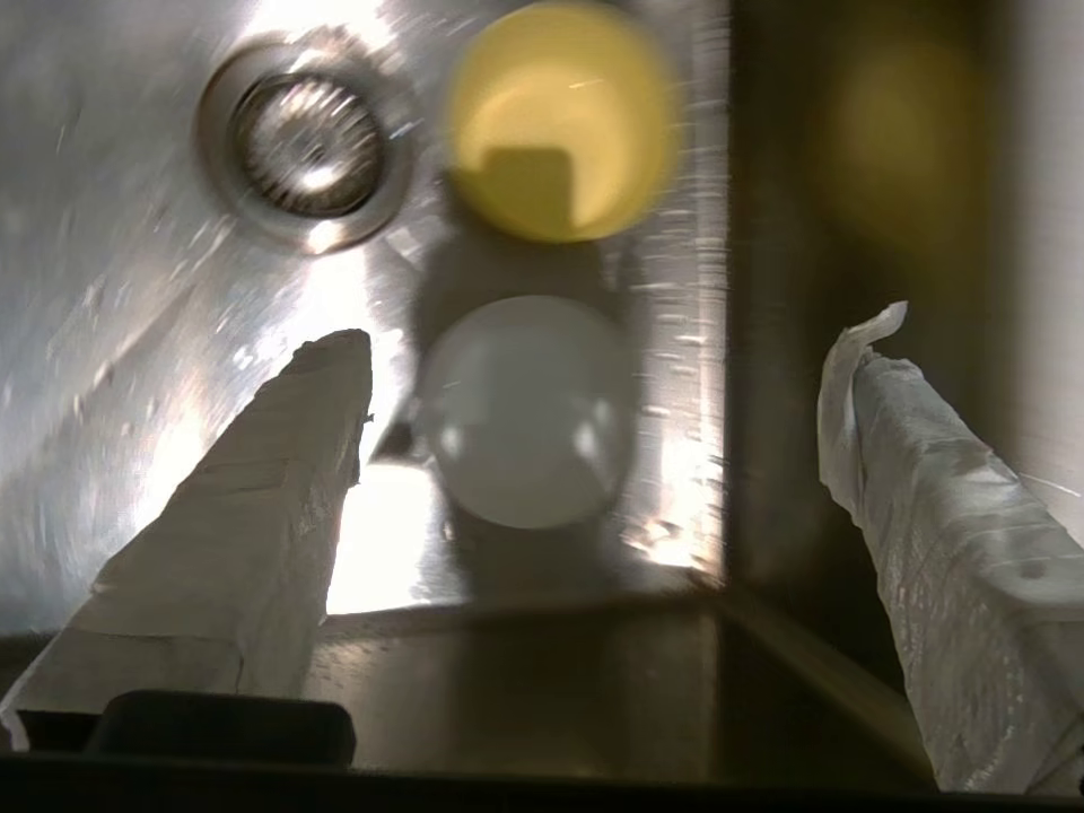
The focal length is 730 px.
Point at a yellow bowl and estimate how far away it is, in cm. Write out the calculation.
Position in the image: (565, 97)
Edges: (448, 122), (676, 122)
Span in the image = 676 - 448 = 228 px
Actual span ≈ 12.6 cm
Distance from the camera = focal length · actual span / span in the image = 730 · 12.6 / 228 = 40.3 cm
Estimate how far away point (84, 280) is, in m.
0.372
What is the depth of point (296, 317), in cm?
39.0
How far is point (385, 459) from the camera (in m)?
0.400
